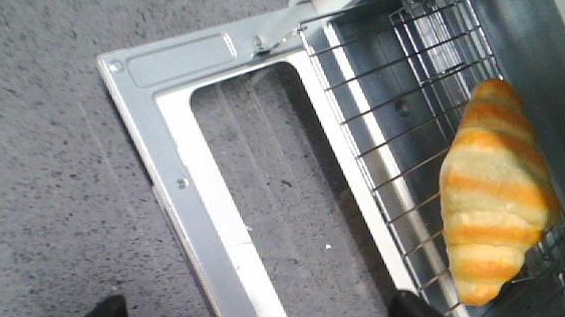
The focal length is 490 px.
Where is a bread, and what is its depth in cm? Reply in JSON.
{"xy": [499, 201], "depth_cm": 29.6}
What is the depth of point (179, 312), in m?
0.307
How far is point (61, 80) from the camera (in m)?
0.301
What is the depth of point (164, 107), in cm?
29.3
